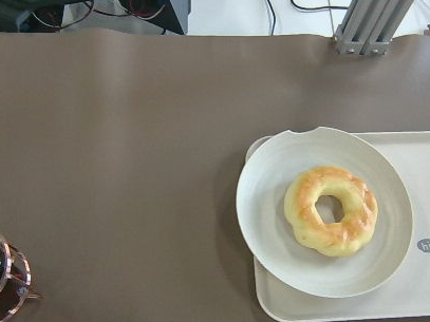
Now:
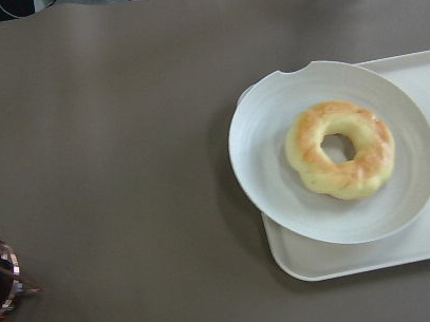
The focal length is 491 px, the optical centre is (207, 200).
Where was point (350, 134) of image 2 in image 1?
[341, 198]
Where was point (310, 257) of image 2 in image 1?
[290, 302]
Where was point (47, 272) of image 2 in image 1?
[52, 281]
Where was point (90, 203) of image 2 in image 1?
[100, 222]
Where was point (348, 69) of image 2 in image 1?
[347, 138]
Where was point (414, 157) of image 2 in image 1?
[392, 227]
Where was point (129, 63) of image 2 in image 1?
[151, 95]
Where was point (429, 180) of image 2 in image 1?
[402, 250]
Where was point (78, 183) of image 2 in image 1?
[91, 201]
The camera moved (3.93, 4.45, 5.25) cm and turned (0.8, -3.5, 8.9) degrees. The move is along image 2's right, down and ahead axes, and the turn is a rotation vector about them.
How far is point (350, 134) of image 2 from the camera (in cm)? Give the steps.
Same point in image 1: (341, 198)
Lens distortion: small
Corrected for the turn = (341, 198) rotated by (-0.8, 3.5, -8.9) degrees = (372, 181)
Parallax in y = 181 − 134 = 47 px
Pixels from centre = 181 − 200 = -19 px
Depth = (focal length × move down − pixels from centre × move ahead) ÷ parallax = (491 × 4.45 − (-19) × 5.25) ÷ 47 = (2184.95 − (-99.75)) ÷ 47 = 2284.7 ÷ 47 = 48.6 cm
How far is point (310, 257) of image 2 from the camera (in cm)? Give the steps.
Same point in image 1: (290, 302)
Lens distortion: small
Corrected for the turn = (290, 302) rotated by (-0.8, 3.5, -8.9) degrees = (337, 294)
Parallax in y = 294 − 257 = 37 px
Pixels from centre = 294 − 200 = 94 px
Depth = (focal length × move down − pixels from centre × move ahead) ÷ parallax = (491 × 4.45 − 94 × 5.25) ÷ 37 = (2184.95 − 493.5) ÷ 37 = 1691.45 ÷ 37 = 45.7 cm
